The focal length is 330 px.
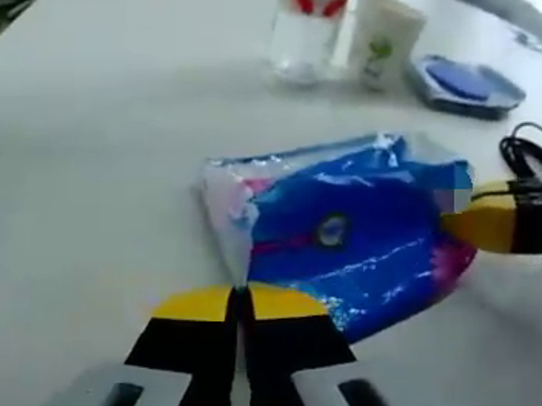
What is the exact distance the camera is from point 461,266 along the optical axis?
159 millimetres

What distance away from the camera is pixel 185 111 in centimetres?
21.8

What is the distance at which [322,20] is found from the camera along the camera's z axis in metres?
0.224

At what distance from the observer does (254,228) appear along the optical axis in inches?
5.21

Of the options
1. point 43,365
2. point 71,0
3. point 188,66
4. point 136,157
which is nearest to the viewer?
point 43,365

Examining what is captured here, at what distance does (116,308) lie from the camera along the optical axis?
0.417 ft

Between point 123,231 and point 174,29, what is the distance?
25.3 centimetres

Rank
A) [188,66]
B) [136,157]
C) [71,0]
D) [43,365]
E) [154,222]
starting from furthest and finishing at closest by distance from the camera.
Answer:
[71,0] > [188,66] > [136,157] > [154,222] > [43,365]

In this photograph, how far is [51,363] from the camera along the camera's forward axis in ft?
0.337

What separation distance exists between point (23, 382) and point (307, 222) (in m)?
0.143

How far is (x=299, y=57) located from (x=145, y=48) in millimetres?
147

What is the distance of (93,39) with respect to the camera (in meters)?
0.269

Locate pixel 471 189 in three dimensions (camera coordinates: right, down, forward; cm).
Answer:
(11.4, -0.2, 16.0)

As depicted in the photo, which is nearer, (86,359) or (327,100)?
(86,359)

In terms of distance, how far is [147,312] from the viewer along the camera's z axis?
130 millimetres

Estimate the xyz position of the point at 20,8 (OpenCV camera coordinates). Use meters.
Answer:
(-2.029, -1.518, 1.717)

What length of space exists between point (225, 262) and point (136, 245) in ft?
0.145

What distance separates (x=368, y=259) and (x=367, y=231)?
0.044ft

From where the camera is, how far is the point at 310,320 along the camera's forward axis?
3.63 inches

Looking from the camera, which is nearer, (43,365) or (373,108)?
(43,365)

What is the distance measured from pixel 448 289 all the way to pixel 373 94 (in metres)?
0.194

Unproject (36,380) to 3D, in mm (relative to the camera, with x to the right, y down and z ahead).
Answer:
(-92, 81, 96)
